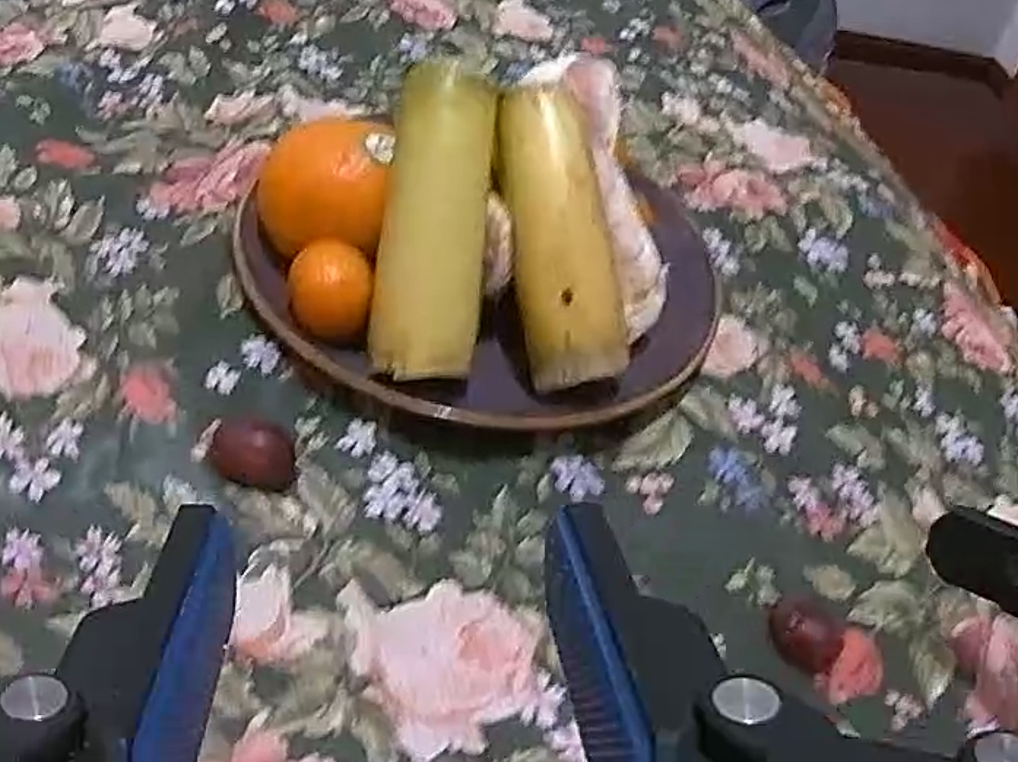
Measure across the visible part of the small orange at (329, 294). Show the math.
Real size ~ 3.4 cm
Opposite edges: (325, 341), (334, 240)
Size in pixels = sqrt((334 - 325)**2 + (341 - 240)**2) = 101 px
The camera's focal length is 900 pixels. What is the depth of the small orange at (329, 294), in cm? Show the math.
Distance = focal length * real size / size in pixels = 900 * 3.4 / 101 = 30.3 cm
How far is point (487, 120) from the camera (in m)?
0.31
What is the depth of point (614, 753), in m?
0.08
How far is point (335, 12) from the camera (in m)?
0.52
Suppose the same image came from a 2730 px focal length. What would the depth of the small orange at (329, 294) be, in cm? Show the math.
Distance = focal length * real size / size in pixels = 2730 * 3.4 / 101 = 91.9 cm
